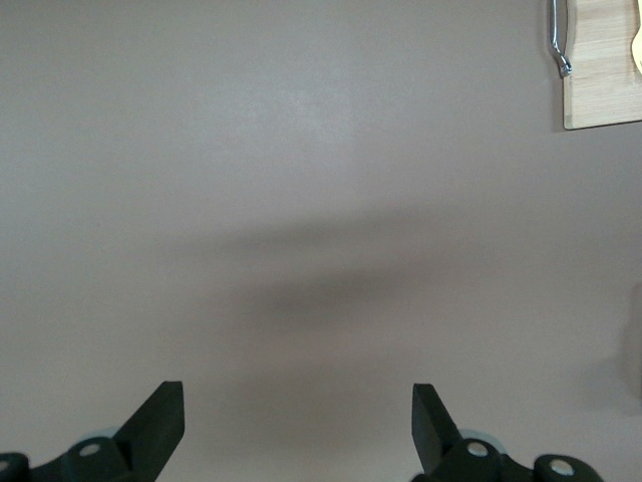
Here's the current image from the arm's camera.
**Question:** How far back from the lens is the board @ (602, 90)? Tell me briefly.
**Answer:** Looking through the camera, the board @ (602, 90) is about 45.0 cm away.

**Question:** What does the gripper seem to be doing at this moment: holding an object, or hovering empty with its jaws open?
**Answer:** Hovering empty, jaws open

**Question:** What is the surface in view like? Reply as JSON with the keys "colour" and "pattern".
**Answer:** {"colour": "grey", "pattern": "plain"}

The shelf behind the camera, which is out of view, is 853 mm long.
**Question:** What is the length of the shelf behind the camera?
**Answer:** The shelf behind the camera is 853 mm long.

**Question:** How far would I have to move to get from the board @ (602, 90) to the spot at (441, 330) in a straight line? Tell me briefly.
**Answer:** Going straight from the board @ (602, 90) to the spot at (441, 330) covers 34.4 cm.

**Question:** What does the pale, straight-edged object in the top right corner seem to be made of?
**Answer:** It seems to be made of light-coloured wood.

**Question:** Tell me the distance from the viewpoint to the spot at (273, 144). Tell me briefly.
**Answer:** From the viewpoint of this photo, the spot at (273, 144) is 45.3 cm away.

